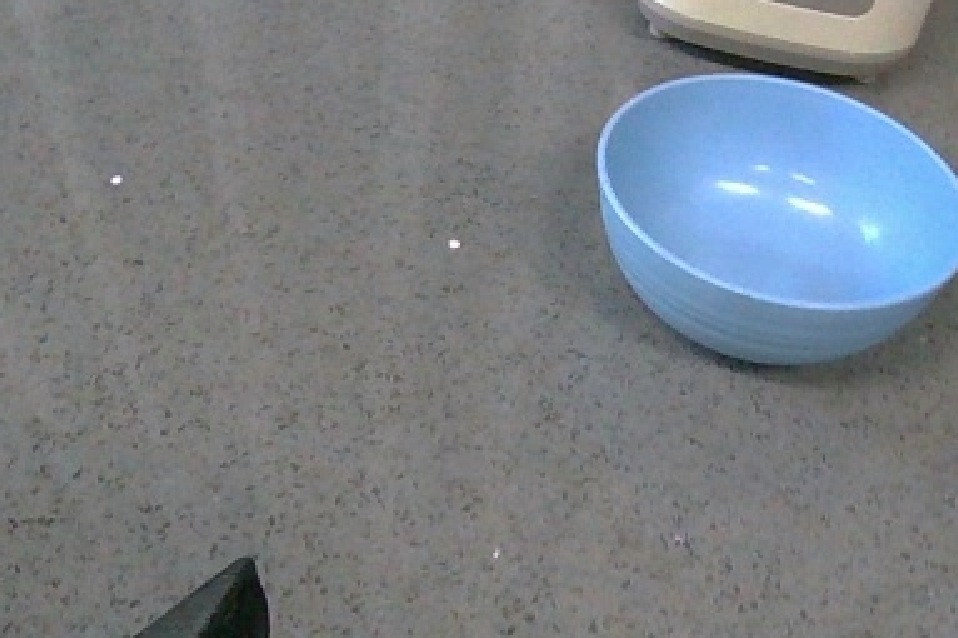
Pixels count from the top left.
Gripper pointing at the blue bowl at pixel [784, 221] with under 5 cm of offset from its axis? Write 1 for yes and 0 for no. 0
How far away from the viewer does the blue bowl sit? 39.6 cm
